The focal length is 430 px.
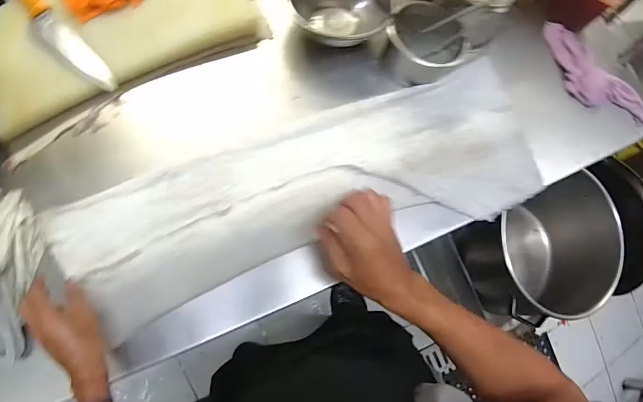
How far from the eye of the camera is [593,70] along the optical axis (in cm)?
71.5

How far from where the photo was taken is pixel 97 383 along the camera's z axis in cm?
40.6

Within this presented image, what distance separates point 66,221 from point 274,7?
462 millimetres

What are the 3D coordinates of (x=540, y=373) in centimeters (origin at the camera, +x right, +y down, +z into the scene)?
(23.5, 18.1, 39.1)

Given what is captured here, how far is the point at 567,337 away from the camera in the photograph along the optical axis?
1375 millimetres

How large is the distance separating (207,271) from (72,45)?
1.395ft

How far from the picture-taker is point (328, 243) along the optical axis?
1.632 feet

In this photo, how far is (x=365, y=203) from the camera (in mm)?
477

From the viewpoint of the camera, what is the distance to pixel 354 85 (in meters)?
0.66

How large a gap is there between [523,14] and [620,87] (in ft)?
0.82

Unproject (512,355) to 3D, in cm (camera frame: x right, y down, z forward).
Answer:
(20.7, 16.4, 41.2)

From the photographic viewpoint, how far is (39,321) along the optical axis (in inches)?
15.99

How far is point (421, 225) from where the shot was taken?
0.61 metres

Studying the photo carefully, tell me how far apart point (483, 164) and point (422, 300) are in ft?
0.90

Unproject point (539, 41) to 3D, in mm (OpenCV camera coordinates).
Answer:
(419, -325, 724)

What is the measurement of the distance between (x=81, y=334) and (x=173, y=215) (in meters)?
0.20

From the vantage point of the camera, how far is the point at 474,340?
433 millimetres
